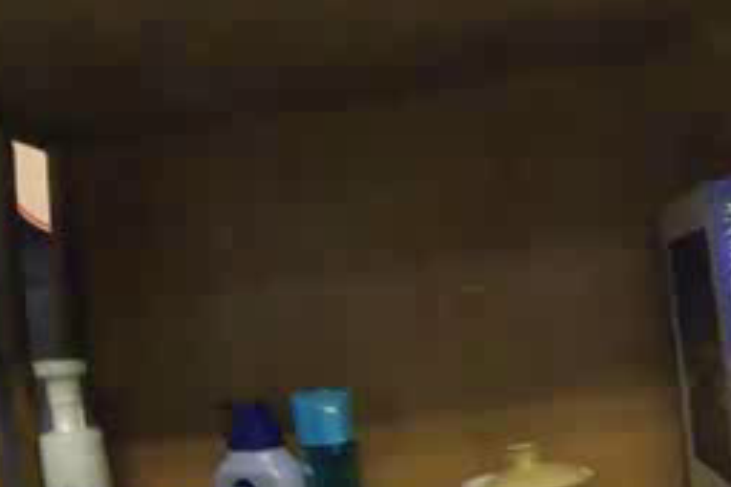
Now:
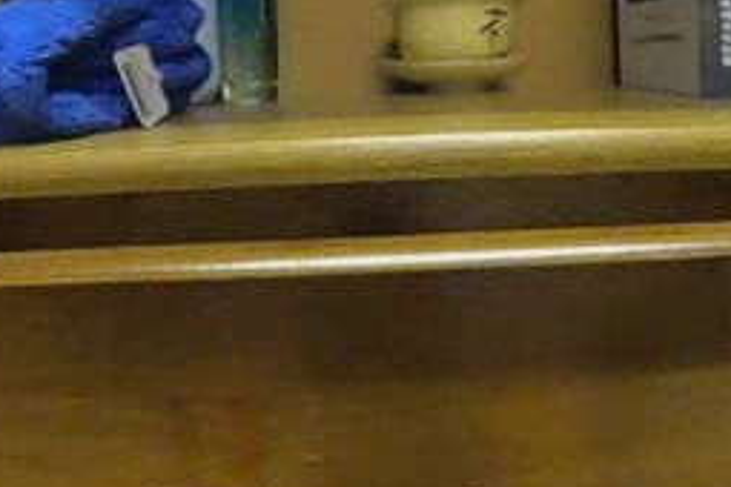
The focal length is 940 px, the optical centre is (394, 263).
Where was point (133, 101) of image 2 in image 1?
out of view
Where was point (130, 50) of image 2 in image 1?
out of view
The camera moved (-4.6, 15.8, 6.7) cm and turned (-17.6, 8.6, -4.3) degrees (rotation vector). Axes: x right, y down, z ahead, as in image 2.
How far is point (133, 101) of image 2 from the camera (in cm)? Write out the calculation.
In image 1: out of view, so can't triangulate
Estimated depth ≈ 36.2 cm
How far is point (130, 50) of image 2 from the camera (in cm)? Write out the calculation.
In image 1: out of view, so can't triangulate
Estimated depth ≈ 37.3 cm
